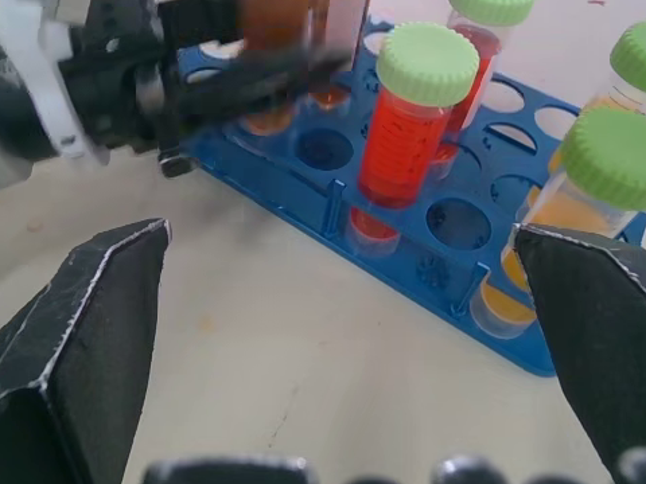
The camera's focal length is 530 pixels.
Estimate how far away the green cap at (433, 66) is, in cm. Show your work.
Real size ≈ 3.4 cm
Edge pixels: (381, 49), (473, 79)
Size in pixels = √((473 - 381)² + (79 - 49)²) = 97 px
Depth = focal length × real size / size in pixels = 530 × 3.4 / 97 = 18.6 cm
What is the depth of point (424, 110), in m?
0.19
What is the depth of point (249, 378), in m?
0.22
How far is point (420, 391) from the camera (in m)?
0.23
